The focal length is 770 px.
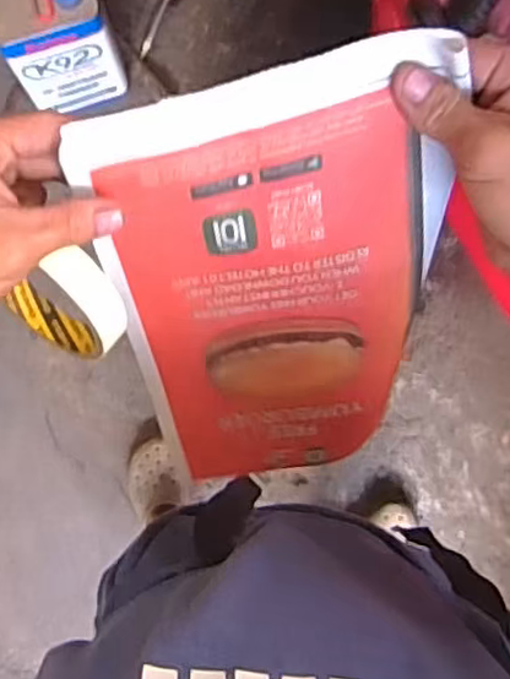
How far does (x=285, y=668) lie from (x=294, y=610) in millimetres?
45

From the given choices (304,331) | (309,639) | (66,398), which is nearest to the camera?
(309,639)

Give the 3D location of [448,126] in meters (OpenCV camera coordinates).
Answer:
(0.080, -0.088, 0.344)

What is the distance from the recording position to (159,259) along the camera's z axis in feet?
1.262

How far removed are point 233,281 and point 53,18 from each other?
40.17 inches

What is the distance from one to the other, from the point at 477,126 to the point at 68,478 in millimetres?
1208

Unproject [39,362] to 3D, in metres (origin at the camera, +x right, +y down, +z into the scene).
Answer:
(-0.402, 0.043, 1.409)

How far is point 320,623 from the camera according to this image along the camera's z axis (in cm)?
34.4

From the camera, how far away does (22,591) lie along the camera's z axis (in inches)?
54.29

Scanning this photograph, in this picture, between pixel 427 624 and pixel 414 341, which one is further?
pixel 414 341

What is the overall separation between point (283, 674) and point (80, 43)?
3.982ft

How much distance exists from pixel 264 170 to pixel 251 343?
111 mm

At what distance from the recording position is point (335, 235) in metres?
0.385

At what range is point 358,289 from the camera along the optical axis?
41.4 cm

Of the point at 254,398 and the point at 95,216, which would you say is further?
the point at 254,398

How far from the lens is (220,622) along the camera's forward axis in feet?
1.085

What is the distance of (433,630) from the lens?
0.372m

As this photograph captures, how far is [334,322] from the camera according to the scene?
0.434 m

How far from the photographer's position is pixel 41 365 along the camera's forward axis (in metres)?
1.410

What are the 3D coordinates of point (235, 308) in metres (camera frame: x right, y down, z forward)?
(-0.011, -0.016, 0.415)

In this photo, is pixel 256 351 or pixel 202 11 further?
pixel 202 11

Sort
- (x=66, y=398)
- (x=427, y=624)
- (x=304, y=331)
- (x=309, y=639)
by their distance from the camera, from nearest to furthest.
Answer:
(x=309, y=639) → (x=427, y=624) → (x=304, y=331) → (x=66, y=398)

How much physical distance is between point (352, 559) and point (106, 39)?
1.136 meters
